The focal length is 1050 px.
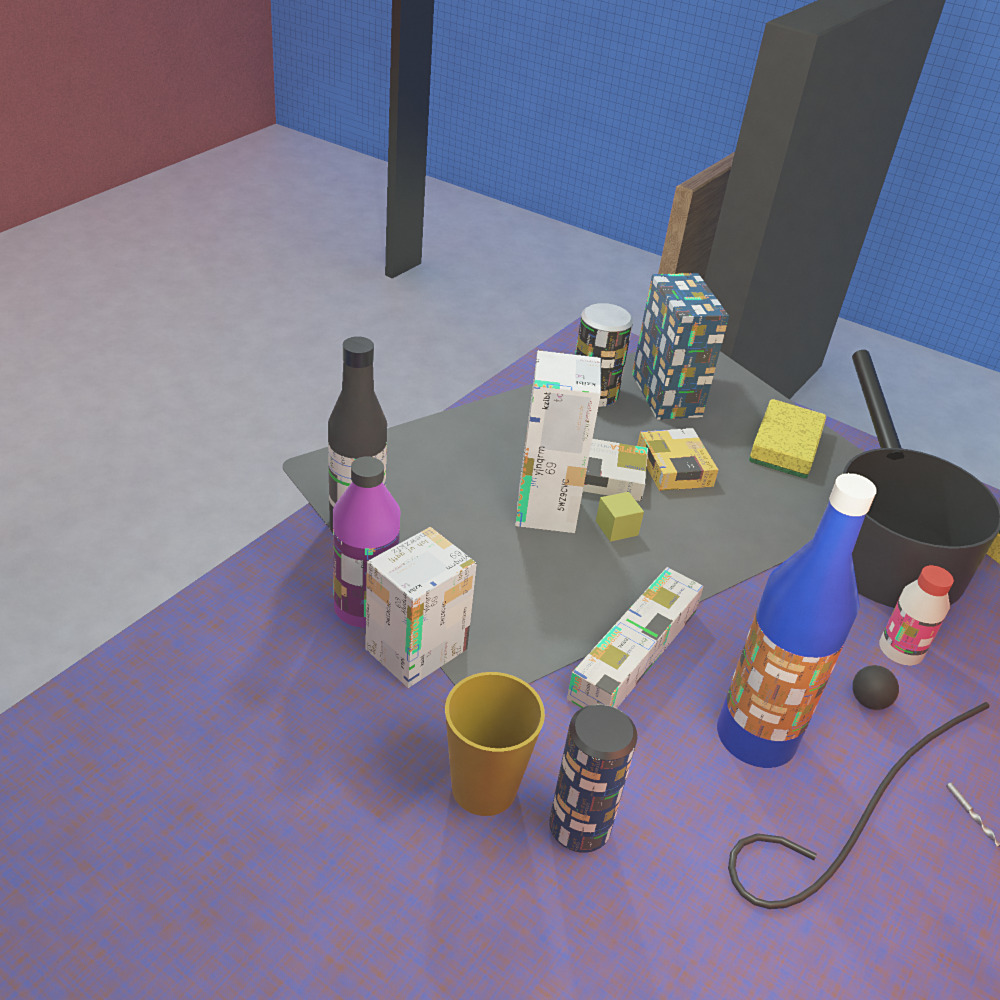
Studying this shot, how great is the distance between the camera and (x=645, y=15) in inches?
133.97

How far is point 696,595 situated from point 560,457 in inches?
7.95

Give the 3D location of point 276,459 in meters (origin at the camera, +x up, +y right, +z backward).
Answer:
(0.105, -0.577, -2.710)

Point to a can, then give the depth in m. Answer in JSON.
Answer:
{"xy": [592, 777], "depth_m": 0.803}

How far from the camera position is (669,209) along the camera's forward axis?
12.172ft

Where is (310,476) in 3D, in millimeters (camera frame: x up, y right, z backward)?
(27, -219, -1215)

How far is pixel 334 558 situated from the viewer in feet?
3.309

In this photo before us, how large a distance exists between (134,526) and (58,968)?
181.2cm

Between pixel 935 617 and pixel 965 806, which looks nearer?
pixel 965 806

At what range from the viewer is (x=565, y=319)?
3.403 metres

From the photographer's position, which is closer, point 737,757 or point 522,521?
point 737,757

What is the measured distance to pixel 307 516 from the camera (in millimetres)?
1163

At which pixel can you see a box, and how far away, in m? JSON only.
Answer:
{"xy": [558, 440], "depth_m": 1.100}

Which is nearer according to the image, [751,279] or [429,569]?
[429,569]

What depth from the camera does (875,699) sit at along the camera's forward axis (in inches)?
39.29

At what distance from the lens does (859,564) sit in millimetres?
1130

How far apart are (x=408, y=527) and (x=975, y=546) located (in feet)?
1.956

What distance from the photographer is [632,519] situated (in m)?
1.165

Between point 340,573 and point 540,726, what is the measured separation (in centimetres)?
27.4
